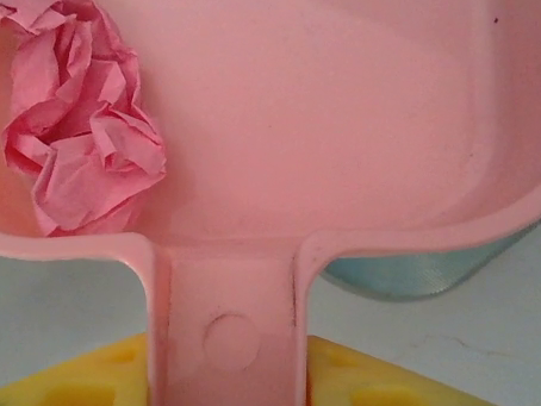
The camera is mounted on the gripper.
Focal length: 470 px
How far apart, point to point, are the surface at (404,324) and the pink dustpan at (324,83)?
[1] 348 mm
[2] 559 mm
1
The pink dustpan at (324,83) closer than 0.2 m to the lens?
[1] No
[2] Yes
2
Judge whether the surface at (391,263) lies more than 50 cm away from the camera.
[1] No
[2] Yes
1
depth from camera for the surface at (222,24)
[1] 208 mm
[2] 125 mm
2
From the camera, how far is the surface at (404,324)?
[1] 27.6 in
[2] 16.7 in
2
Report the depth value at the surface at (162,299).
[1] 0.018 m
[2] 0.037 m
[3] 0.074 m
3
